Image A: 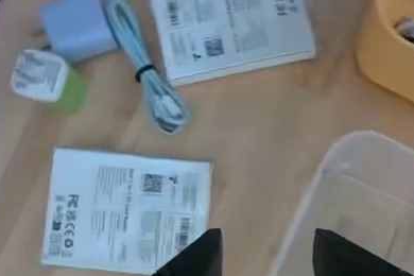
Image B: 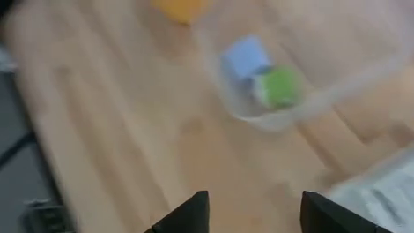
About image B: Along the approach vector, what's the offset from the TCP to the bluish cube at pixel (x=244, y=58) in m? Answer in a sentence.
Depth-wise, along the approach, the bluish cube at pixel (x=244, y=58) lies in front of the fingers by 0.246 metres.
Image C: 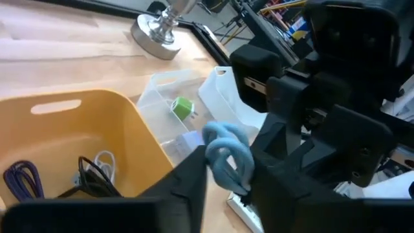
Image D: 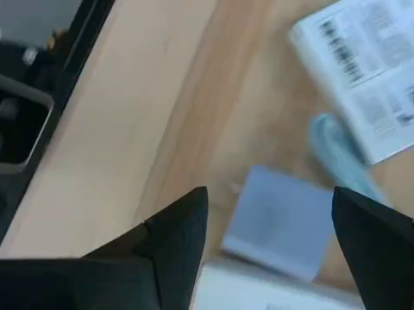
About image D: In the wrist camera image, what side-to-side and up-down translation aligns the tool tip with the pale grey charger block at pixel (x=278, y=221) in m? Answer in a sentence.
The lateral and vertical move bringing the gripper in line with the pale grey charger block at pixel (x=278, y=221) is 0.002 metres to the right and 0.014 metres down.
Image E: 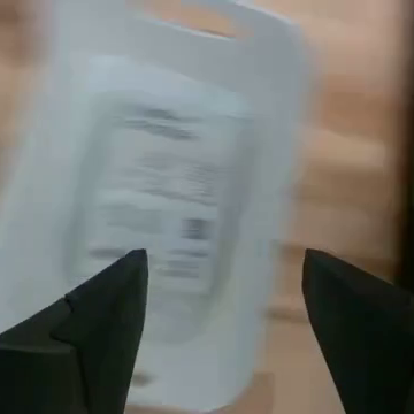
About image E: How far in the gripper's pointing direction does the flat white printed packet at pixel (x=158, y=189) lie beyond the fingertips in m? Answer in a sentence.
Moving straight along its axis, the tool tip reaches the level of the flat white printed packet at pixel (x=158, y=189) after 0.124 metres.
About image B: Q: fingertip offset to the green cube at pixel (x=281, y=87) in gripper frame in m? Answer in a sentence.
Relative to the jaws and in their own frame, the green cube at pixel (x=281, y=87) is 0.042 metres to the right, 0.020 metres up and 0.224 metres forward.
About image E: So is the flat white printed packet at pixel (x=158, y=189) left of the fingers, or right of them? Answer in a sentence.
With respect to the fingers, the flat white printed packet at pixel (x=158, y=189) is located on the left.
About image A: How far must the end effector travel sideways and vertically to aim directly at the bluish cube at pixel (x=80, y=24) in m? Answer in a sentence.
The in-plane displacement between the gripper axis and the bluish cube at pixel (x=80, y=24) amounts to 0.121 metres to the left and 0.079 metres up.
